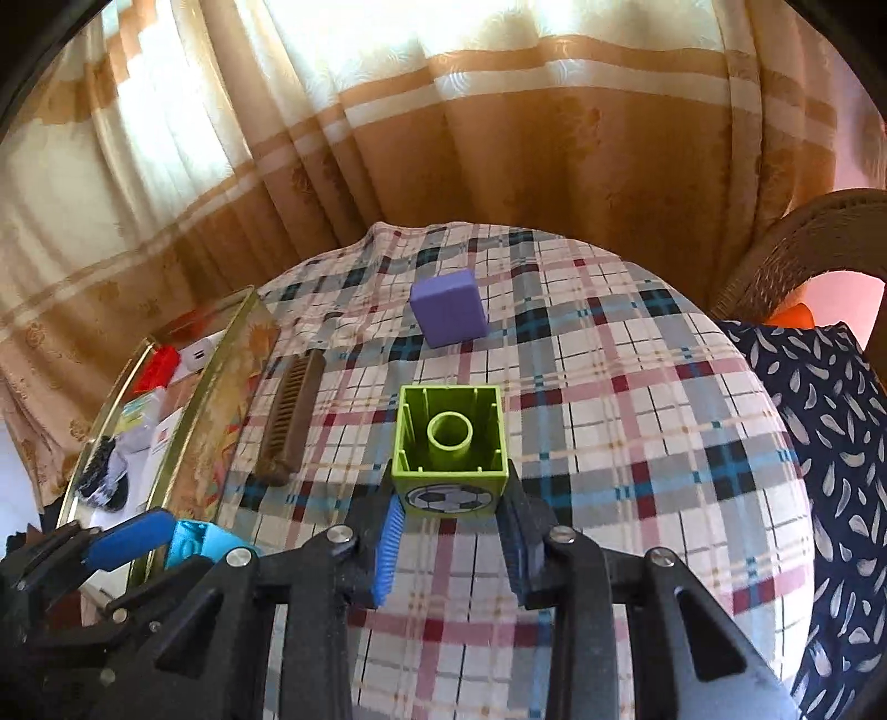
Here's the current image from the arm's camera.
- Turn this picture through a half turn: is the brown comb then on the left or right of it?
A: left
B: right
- B: right
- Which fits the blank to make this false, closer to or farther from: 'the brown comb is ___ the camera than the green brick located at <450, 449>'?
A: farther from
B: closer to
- B: closer to
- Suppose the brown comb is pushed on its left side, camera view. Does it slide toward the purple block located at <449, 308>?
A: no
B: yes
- B: yes
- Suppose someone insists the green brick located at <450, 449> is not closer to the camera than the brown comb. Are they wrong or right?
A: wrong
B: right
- A: wrong
